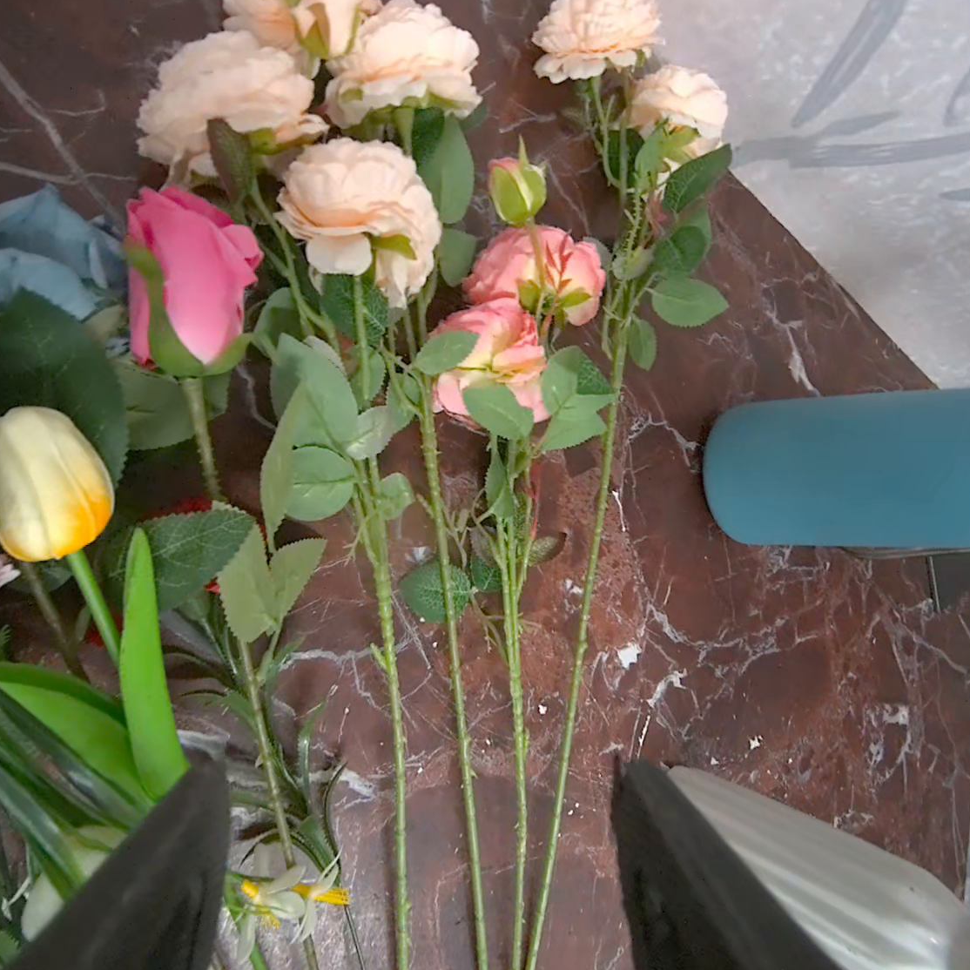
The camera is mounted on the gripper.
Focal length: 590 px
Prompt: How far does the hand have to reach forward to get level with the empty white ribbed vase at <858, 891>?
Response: ~106 mm

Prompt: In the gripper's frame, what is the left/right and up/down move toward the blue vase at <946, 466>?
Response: Right by 280 mm and down by 55 mm

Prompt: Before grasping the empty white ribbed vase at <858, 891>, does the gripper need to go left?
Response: No

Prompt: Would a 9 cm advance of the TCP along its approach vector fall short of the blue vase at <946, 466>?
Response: Yes

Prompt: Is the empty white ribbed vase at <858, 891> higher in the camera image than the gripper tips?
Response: No

